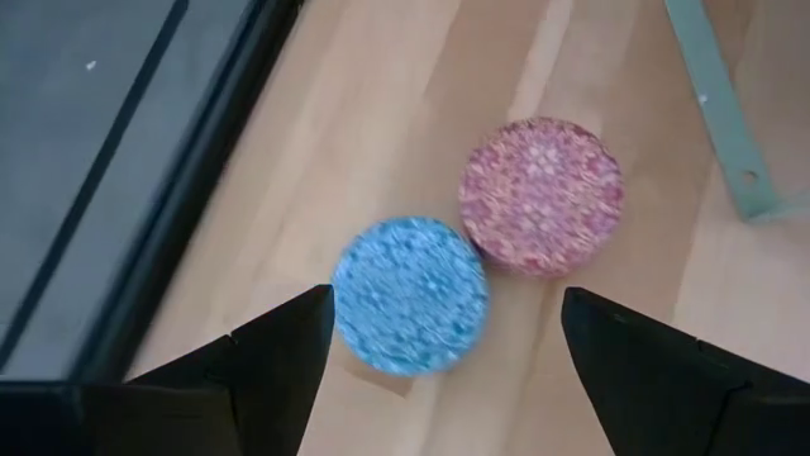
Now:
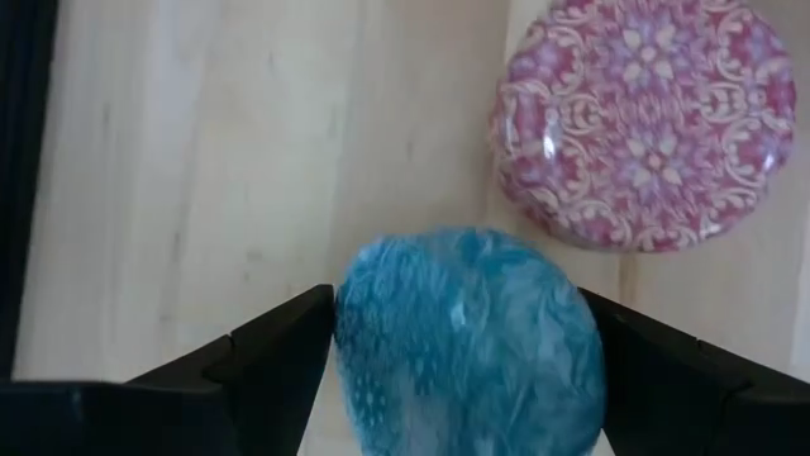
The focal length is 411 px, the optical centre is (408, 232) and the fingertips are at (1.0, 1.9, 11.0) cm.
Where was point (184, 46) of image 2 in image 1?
[316, 122]
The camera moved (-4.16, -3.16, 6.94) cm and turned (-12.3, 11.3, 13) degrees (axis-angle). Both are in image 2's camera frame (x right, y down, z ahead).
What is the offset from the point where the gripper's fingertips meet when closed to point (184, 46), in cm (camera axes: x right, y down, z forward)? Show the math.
Same point in image 1: (316, 122)
Lens distortion: small
Without the rotation = (316, 122) rotated by (12.3, -11.3, -13) degrees = (176, 46)
Shift in x = 176 - 184 = -8 px, too small to triangulate
Depth by eye: about 13.0 cm
Right of the camera: about -7.2 cm
Down from the camera: about -6.0 cm
Offset = (right, down, depth) - fingertips = (-7.2, -6.0, 13.0) - (1.0, 1.9, 11.0) = (-8.2, -7.9, 2.0) cm
Would the fingertips close on that exact spot? no
